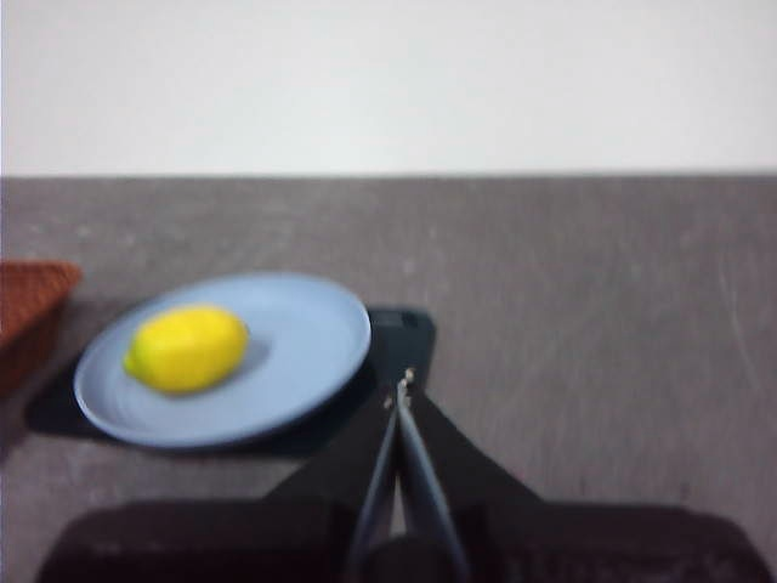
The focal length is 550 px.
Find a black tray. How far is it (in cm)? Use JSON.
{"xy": [403, 333], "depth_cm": 44.1}
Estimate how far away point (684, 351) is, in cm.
40.5
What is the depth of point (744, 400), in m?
0.359
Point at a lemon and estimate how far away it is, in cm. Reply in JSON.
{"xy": [185, 349], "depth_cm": 36.0}
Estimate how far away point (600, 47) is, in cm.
66.4
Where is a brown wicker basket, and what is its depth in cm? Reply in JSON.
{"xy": [37, 288], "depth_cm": 43.1}
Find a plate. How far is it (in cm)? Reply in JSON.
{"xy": [308, 327], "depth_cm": 44.2}
